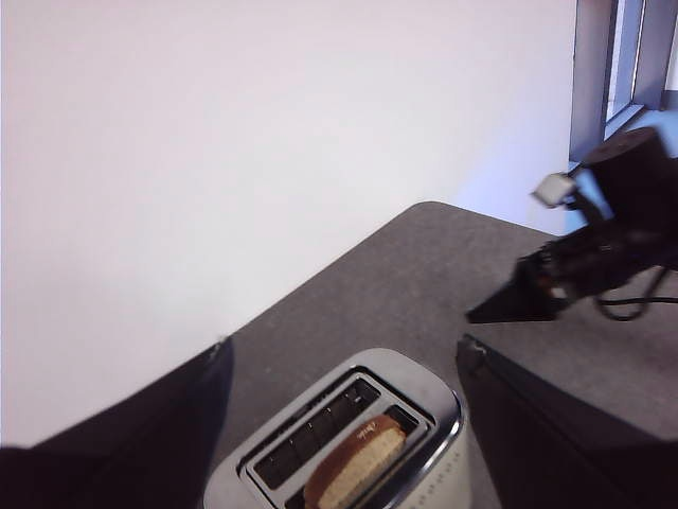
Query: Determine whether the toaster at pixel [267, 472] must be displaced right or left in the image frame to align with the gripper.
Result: right
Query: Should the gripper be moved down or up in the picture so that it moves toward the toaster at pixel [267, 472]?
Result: down
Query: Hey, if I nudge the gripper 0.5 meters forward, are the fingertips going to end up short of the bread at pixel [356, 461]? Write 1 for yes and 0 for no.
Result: 0
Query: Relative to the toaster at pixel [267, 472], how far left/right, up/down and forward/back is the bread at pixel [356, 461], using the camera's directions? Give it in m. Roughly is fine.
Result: 0.08 to the right, 0.03 up, 0.06 back
